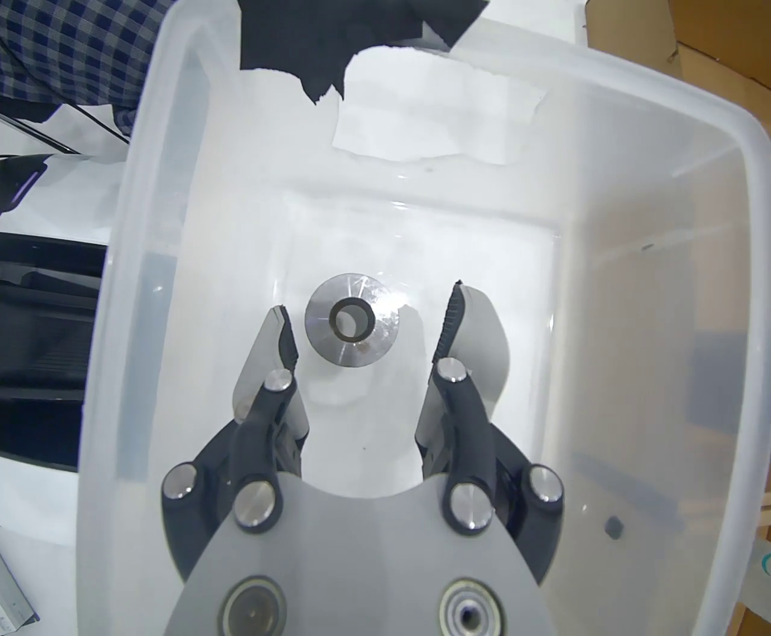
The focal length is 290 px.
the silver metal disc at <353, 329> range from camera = 0.116 m
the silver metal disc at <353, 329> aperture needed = 0.038 m
